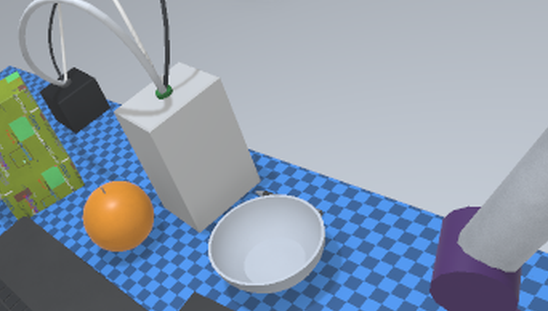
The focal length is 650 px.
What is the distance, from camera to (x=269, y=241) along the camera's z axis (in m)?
0.704

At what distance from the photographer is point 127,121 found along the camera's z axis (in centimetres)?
67.6

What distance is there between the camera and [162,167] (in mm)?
688

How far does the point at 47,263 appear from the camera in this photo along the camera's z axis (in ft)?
2.474

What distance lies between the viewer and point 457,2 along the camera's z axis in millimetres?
2220

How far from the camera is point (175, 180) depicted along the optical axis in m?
0.691

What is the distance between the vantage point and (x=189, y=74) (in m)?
0.703

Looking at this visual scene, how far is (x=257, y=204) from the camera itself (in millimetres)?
705
